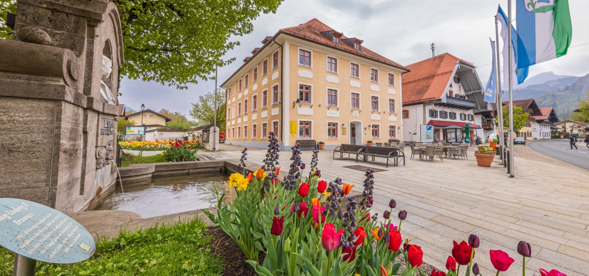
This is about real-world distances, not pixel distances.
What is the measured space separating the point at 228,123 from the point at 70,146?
29.5 meters

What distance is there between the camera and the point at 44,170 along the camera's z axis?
2633mm

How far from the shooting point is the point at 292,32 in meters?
17.3

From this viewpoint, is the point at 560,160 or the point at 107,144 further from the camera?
the point at 560,160

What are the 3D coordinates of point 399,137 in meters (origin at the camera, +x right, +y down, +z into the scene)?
(11.53, -0.05, 24.31)

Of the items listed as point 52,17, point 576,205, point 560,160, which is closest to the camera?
point 52,17

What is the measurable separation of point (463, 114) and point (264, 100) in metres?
30.1

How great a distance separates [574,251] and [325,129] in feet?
55.9

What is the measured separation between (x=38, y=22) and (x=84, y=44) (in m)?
0.50

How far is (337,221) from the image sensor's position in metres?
1.62

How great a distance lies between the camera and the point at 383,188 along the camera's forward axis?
505cm

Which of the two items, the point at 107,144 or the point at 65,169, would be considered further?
the point at 107,144

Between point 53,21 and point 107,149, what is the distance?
2.35 m

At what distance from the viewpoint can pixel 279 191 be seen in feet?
6.83

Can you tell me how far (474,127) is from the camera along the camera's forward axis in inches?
1258

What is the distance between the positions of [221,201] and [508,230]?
3.60 metres

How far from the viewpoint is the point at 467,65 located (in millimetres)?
28391

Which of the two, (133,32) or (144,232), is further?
(133,32)

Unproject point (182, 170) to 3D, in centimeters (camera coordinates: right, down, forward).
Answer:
(-348, 101, 685)

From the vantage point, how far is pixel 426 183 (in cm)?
565

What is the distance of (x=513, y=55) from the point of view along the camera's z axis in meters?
7.76

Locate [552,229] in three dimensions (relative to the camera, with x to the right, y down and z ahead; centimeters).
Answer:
(339, 121, 291)

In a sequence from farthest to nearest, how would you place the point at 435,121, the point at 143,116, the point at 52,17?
1. the point at 143,116
2. the point at 435,121
3. the point at 52,17
